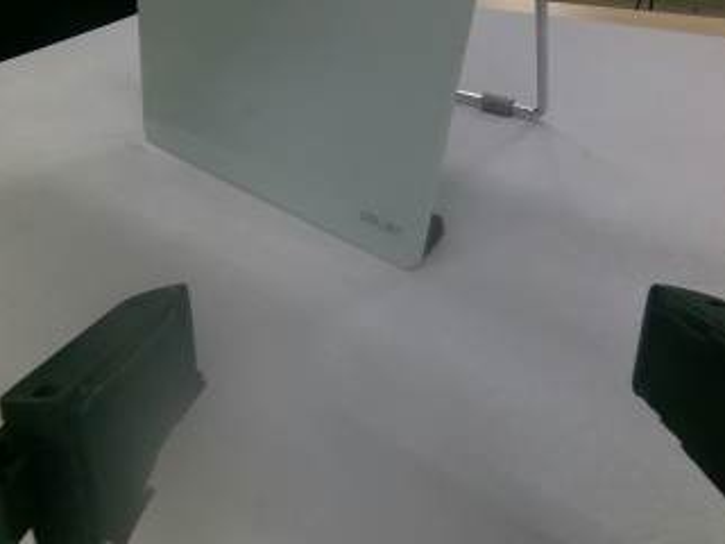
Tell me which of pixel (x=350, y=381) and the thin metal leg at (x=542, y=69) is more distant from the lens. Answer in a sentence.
Ranking pixel (x=350, y=381) and the thin metal leg at (x=542, y=69) by depth, the farther comes out as the thin metal leg at (x=542, y=69).
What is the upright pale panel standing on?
A white tabletop
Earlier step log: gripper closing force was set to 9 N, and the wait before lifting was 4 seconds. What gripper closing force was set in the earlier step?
The gripper closing force was set to 9 N.
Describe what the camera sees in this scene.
A pale, smooth panel with small lettering near its lower corner stands on a white surface, with a thin metal support behind it. Two dark gripper fingers reach in from the left and right edges, and there is nothing between them but the bare surface.
